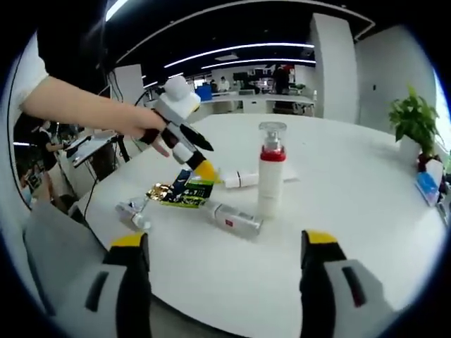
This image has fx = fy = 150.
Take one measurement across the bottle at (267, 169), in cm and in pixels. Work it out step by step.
Actual size ≈ 3.5 cm
Edges: (259, 169), (283, 170)
Apparent size = sqrt((283 - 259)^2 + (170 - 169)^2) = 24 px
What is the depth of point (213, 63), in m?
4.440
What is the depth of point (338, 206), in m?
0.235
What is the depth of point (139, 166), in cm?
51.7
